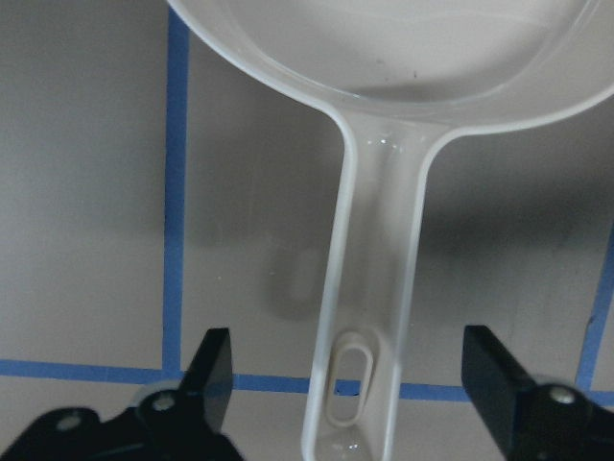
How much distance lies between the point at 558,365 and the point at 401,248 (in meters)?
0.160

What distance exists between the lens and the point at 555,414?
99 mm

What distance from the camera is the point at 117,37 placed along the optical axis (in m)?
0.208

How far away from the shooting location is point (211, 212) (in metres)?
0.228

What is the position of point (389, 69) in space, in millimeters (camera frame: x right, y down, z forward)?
(35, -76, 213)

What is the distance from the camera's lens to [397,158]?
166 mm

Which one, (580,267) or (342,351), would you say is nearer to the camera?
(342,351)

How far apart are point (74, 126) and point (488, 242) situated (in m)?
0.218

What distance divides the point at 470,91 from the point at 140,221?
0.577ft

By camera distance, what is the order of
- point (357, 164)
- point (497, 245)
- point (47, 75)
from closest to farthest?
point (357, 164) → point (47, 75) → point (497, 245)

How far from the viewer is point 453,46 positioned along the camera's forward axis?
213 mm

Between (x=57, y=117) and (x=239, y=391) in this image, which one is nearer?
(x=57, y=117)

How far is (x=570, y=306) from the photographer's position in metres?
0.251

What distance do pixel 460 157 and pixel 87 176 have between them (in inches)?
7.36

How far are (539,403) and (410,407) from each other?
16.9 centimetres

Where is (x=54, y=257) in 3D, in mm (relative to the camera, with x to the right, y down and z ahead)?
(-134, 14, 229)

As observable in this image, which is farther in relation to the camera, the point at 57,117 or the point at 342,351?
the point at 57,117

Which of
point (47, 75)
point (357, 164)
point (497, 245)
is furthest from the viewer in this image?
point (497, 245)

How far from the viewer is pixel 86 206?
0.224 meters

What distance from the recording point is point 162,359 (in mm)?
245

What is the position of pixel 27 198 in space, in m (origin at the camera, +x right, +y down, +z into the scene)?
(-0.143, -0.016, 0.222)

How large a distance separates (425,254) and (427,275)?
0.012 metres

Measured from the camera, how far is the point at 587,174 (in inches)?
9.24
